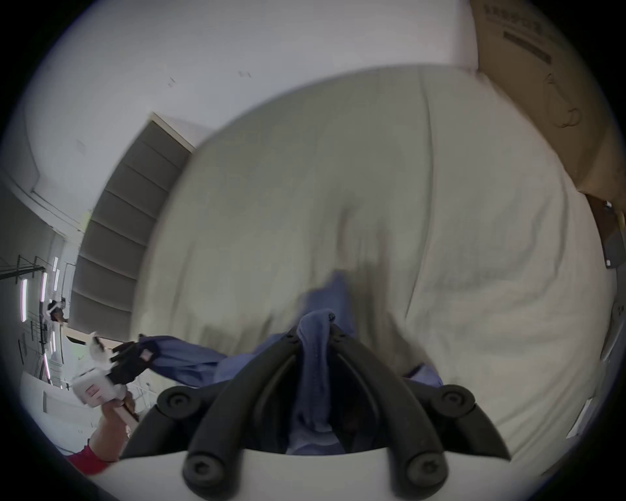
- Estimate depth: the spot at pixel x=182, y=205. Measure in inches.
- 22.1 in
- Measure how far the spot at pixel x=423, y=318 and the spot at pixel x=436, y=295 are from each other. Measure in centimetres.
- 2.9 cm
